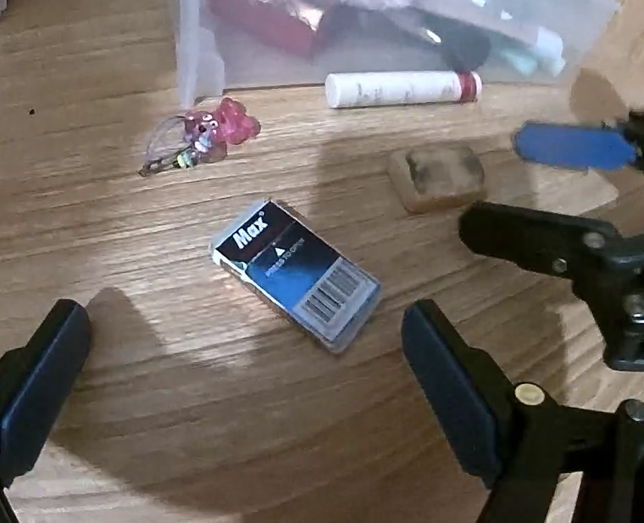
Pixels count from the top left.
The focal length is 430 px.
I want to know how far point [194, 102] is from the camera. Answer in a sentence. Point [194, 102] sits 16.4 cm from the camera.
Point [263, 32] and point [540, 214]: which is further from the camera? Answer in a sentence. When point [263, 32] and point [540, 214] are compared by camera distance, the farther is point [263, 32].
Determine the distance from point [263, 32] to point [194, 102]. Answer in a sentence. The vector from point [263, 32] to point [194, 102] has a length of 4.3 cm.
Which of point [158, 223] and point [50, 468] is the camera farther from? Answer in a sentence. Of point [158, 223] and point [50, 468], the one farther from the camera is point [158, 223].
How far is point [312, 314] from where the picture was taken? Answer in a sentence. In this image, the depth of point [312, 314] is roughly 12.5 cm.
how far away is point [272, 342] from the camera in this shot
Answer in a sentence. The picture puts point [272, 342] at a depth of 12.6 cm.
